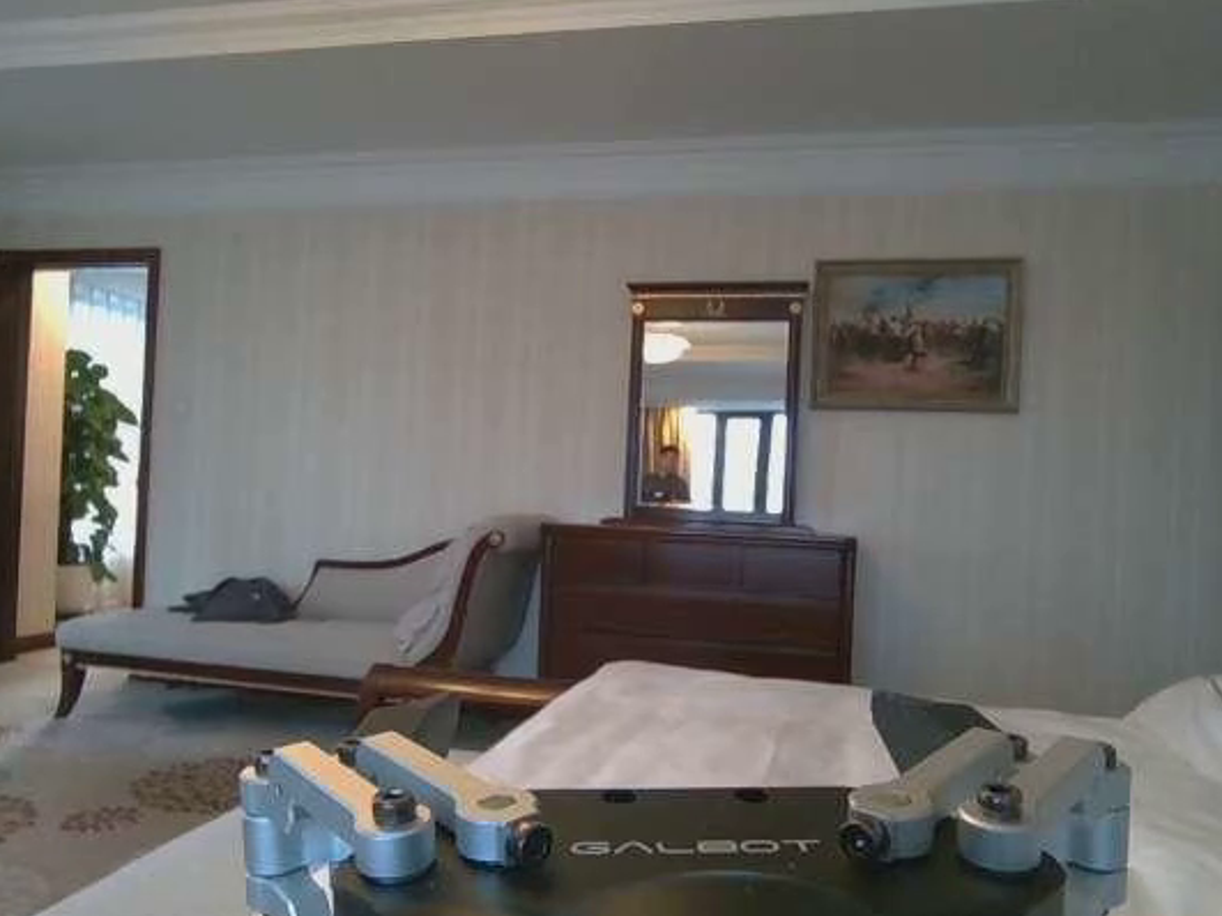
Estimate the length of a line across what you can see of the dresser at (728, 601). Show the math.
True size ≈ 110.6 cm
Edges: (542, 600), (852, 602)
Size in the image = √((852 − 542)² + (602 − 600)²) = 310 px
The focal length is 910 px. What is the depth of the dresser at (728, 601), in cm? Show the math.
Distance = focal length × true size ÷ size in the image = 910 × 110.6 ÷ 310 = 324.7 cm
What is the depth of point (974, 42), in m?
2.80
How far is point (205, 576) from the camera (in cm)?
408.0
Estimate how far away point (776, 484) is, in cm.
357.4
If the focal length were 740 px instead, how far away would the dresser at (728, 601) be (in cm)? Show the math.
Distance = focal length × true size ÷ size in the image = 740 × 110.6 ÷ 310 = 264.0 cm
